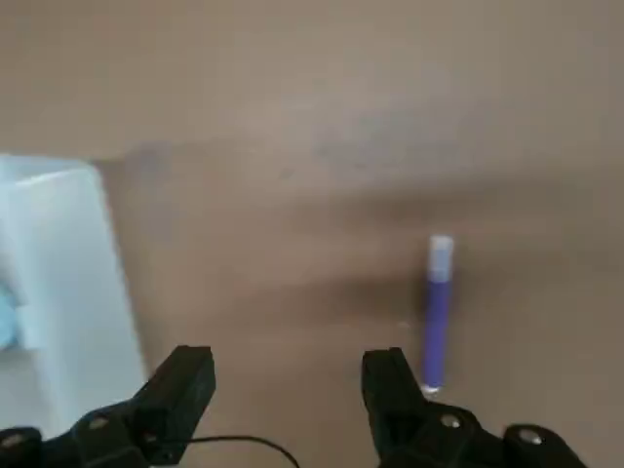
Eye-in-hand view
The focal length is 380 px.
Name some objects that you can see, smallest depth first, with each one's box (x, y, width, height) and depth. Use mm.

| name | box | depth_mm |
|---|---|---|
| purple marker | [422, 235, 32, 159] | 296 |
| light blue round object | [0, 287, 18, 63] | 371 |
| white plastic container | [0, 155, 145, 282] | 377 |

